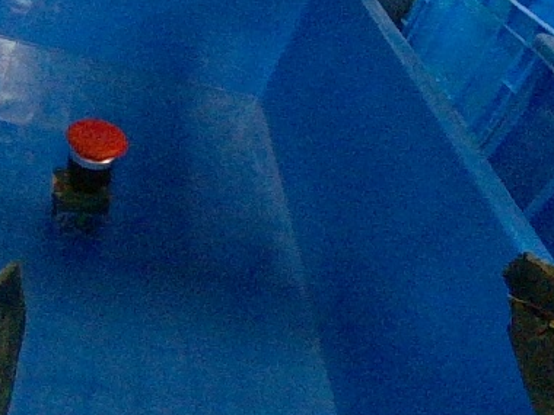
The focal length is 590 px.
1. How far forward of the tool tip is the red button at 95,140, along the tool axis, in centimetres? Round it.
26 cm
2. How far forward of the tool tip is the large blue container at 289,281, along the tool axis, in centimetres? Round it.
26 cm
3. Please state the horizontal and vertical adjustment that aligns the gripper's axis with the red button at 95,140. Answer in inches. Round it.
left by 3 in; down by 4 in
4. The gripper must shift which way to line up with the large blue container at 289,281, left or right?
right
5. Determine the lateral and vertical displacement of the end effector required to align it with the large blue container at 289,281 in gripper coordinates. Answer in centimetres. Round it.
right by 5 cm; down by 23 cm
